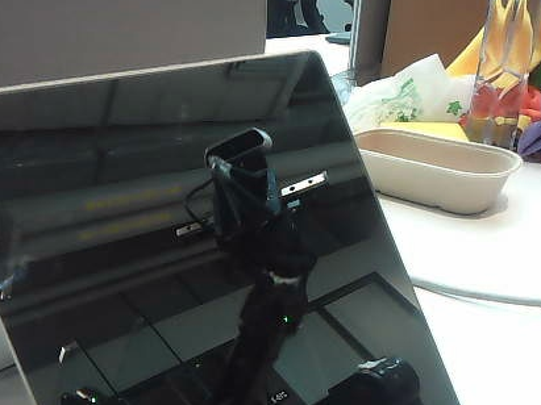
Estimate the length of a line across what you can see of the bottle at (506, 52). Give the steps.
Actual size ≈ 5.6 cm
Opposite edges: (481, 48), (529, 57)
Apparent size = √((529 - 481)² + (57 - 48)²) = 49 px
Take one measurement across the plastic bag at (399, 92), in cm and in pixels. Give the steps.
Actual size ≈ 16.2 cm
Opposite edges: (349, 98), (472, 84)
Apparent size = √((472 - 349)² + (98 - 84)²) = 124 px
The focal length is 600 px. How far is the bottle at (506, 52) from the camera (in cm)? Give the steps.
Depth = focal length × actual size / apparent size = 600 × 5.6 / 49 = 68.6 cm
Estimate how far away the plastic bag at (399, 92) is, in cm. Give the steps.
Depth = focal length × actual size / apparent size = 600 × 16.2 / 124 = 78.4 cm
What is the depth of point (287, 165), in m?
0.298
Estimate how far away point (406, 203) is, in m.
0.638
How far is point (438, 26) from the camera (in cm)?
91.2
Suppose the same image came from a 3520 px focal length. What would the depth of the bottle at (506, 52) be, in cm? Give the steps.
Depth = focal length × actual size / apparent size = 3520 × 5.6 / 49 = 402.3 cm
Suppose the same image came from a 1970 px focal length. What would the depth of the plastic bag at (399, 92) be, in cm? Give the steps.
Depth = focal length × actual size / apparent size = 1970 × 16.2 / 124 = 257.4 cm
